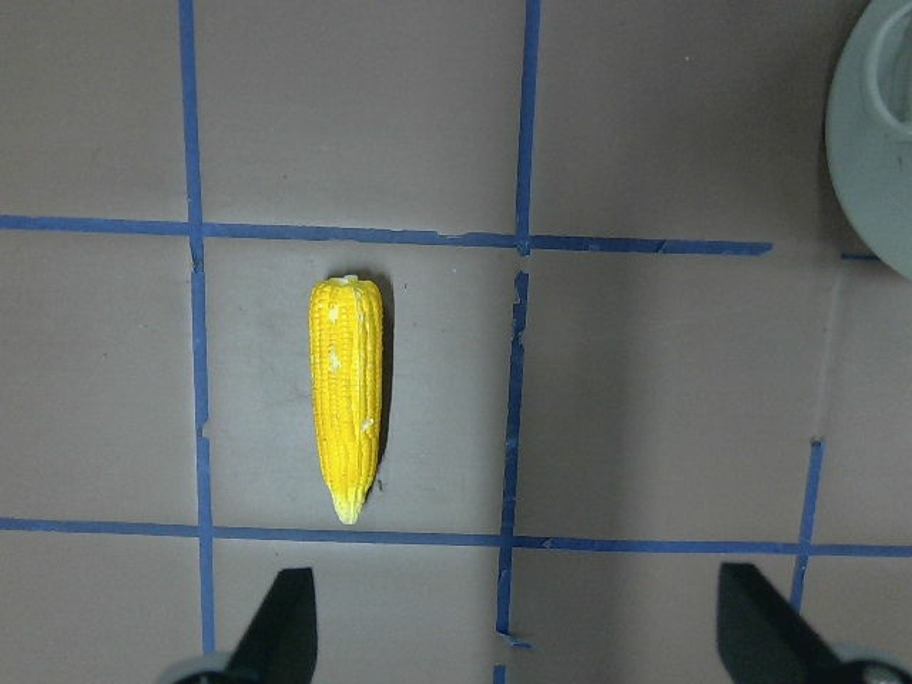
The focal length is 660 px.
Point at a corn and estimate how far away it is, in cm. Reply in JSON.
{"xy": [346, 307], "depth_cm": 44.4}
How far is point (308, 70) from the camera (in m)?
0.457
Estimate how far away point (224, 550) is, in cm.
52.7
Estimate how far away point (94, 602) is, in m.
0.534
